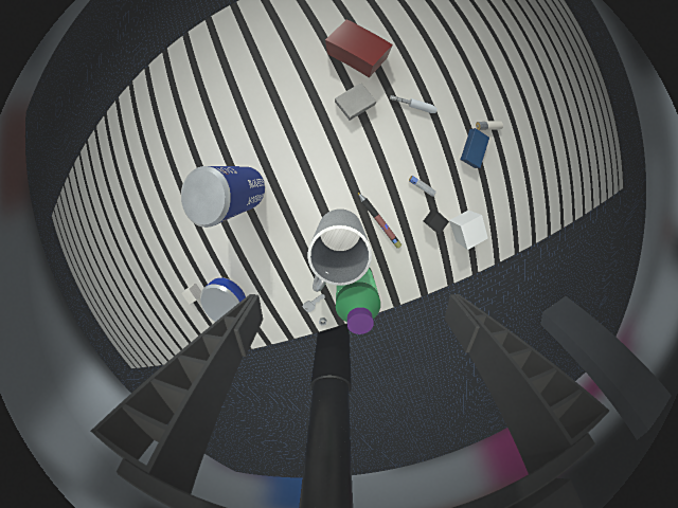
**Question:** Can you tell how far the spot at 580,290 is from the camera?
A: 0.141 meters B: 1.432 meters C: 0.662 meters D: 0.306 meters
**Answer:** B

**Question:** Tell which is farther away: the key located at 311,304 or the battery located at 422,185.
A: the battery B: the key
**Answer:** B

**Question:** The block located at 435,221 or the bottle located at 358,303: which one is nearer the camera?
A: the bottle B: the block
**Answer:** A

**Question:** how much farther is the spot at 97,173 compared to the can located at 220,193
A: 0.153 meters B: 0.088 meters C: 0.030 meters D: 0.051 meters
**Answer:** B

